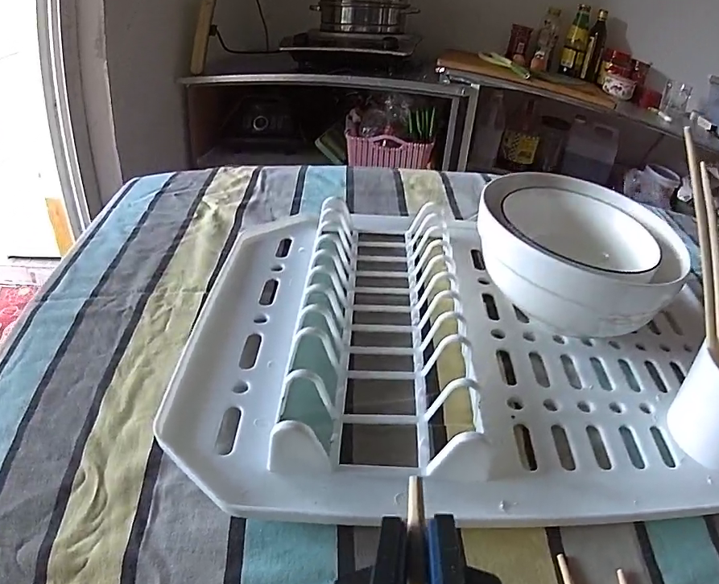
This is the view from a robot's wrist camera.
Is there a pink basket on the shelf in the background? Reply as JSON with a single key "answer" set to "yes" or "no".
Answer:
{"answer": "yes"}
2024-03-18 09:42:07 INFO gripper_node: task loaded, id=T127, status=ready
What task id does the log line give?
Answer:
The task id is T127.
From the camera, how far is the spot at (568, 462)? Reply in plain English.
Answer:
The depth is 236 millimetres.
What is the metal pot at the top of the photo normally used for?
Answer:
It is normally used for cooking food.
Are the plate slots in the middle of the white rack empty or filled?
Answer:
The plate slots in the middle of the rack are empty.
